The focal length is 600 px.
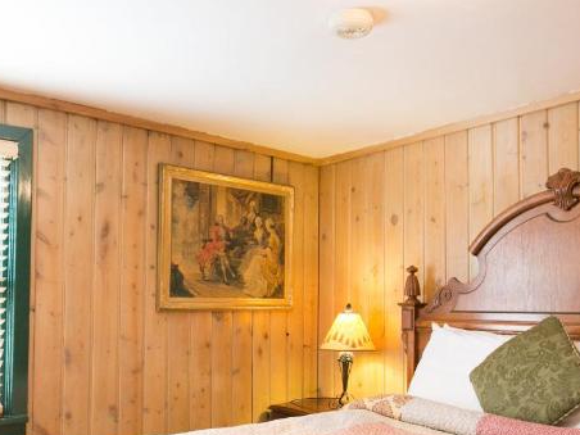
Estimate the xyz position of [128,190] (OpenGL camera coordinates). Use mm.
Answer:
(-837, 125, -3147)

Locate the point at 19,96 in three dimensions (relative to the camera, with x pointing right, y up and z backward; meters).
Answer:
(-1.24, 0.54, -2.83)

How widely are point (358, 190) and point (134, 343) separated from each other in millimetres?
1667

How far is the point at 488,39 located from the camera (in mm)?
2295

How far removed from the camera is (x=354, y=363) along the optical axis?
3645 millimetres

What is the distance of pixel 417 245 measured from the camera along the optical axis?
11.1 ft

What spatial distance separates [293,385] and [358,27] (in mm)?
2356

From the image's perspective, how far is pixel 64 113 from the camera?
2.99m

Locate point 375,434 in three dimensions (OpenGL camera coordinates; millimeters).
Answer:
(308, -785, -2070)

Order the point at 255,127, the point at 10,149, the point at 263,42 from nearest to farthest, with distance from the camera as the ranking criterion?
the point at 263,42 → the point at 10,149 → the point at 255,127

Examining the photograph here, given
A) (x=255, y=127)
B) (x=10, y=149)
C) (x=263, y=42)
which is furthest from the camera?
(x=255, y=127)

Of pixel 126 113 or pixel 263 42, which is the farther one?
pixel 126 113

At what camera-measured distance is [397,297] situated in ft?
11.4

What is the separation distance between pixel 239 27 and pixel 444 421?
161 centimetres

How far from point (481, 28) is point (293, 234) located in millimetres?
1931

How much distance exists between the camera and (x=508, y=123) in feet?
9.98

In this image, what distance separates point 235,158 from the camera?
365 cm

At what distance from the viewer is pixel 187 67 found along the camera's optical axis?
8.43ft

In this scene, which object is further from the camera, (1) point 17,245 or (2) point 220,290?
(2) point 220,290

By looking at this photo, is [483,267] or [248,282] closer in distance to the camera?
[483,267]

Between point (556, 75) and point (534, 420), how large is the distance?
4.77 ft

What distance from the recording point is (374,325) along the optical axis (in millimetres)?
3566

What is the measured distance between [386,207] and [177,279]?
1306mm
